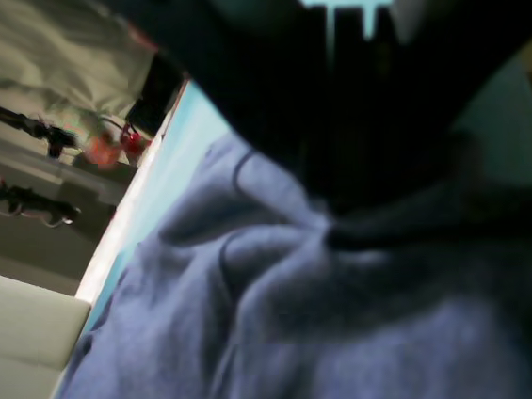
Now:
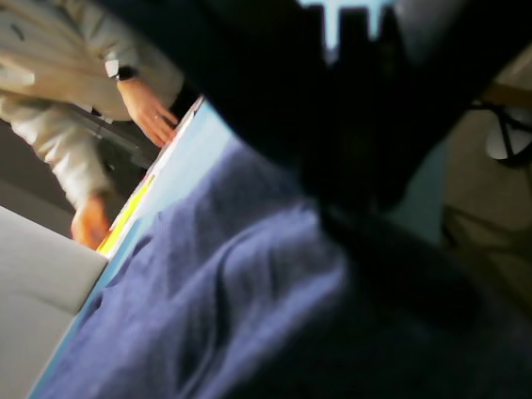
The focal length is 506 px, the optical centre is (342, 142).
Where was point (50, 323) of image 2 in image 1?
[35, 382]
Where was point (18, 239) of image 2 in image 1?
out of view
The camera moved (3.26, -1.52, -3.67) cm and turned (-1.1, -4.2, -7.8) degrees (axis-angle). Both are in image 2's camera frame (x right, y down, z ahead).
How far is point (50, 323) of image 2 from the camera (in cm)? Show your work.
Match in image 1: (35, 382)
Lens distortion: small
Corrected for the turn = (35, 382) rotated by (1.1, 4.2, 7.8) degrees = (59, 321)
Parallax in x = 59 - 50 = 9 px, too small to triangulate
Depth by eye ≈ 73.7 cm
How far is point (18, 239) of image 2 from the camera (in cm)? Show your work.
Match in image 1: out of view, so can't triangulate
Depth by eye ≈ 76.3 cm
